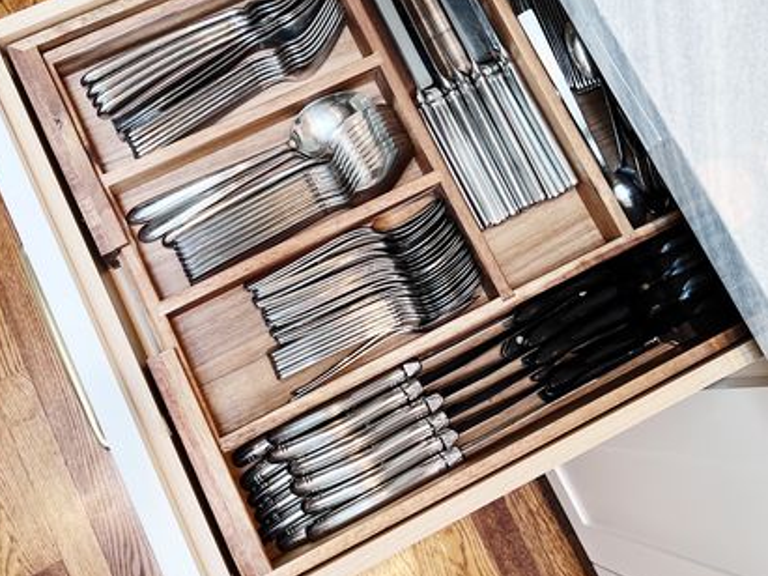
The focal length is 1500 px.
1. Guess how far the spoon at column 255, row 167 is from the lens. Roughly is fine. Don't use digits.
one hundred fourteen centimetres
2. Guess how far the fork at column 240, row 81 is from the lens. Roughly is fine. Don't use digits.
one hundred fourteen centimetres
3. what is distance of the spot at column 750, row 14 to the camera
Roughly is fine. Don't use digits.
ninety-six centimetres
